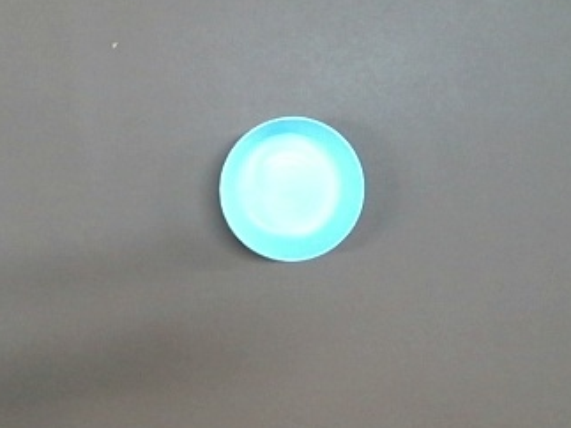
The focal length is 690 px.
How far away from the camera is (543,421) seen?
2.116ft

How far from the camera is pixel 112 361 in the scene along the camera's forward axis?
0.615m

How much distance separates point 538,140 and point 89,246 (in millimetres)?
407

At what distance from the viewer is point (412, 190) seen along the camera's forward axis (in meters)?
0.616

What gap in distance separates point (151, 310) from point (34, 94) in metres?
0.218

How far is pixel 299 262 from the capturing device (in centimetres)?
61.6

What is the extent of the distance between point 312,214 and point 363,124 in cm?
9.1

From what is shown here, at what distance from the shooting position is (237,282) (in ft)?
2.017

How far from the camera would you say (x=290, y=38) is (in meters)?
0.595

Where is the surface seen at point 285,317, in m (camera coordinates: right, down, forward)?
(-0.001, 0.094, 0.621)

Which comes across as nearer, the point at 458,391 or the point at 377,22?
the point at 377,22

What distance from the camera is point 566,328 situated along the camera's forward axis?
0.637 meters

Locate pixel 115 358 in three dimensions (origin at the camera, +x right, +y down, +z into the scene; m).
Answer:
(-0.157, 0.133, 0.615)

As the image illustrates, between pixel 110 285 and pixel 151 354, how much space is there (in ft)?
0.242

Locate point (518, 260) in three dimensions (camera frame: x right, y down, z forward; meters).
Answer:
(0.206, 0.042, 0.628)

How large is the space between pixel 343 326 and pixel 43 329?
0.900 feet

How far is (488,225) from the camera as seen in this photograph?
62.3 centimetres

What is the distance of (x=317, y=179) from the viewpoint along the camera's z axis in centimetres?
59.6

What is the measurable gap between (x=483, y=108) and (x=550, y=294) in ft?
0.582

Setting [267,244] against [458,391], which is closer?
[267,244]
